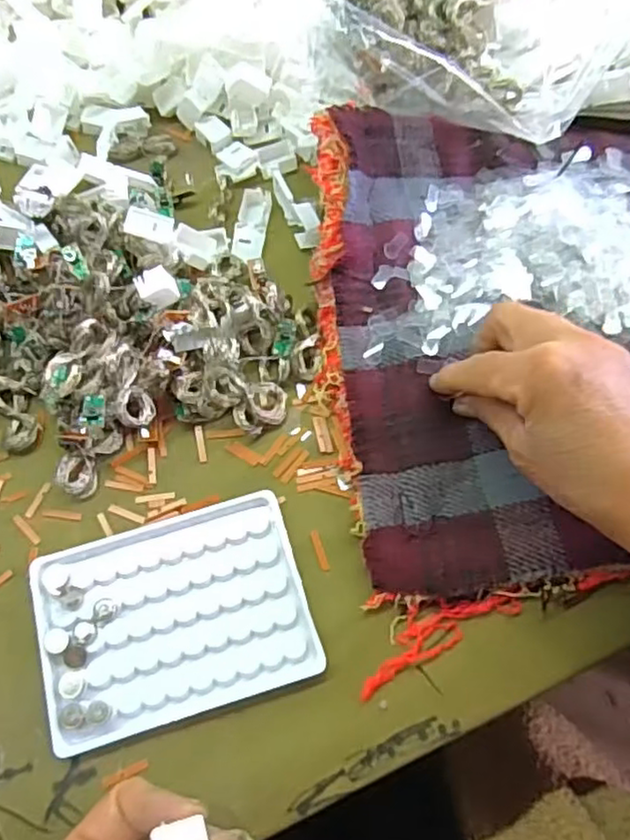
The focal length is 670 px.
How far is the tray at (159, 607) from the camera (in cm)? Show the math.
Edge pixels: (40, 663), (303, 583)
Physical size ≈ 13.6 cm
Apparent size = √((303 − 40)² + (663 − 583)²) = 275 px
Distance = focal length × physical size ÷ apparent size = 670 × 13.6 ÷ 275 = 33.1 cm
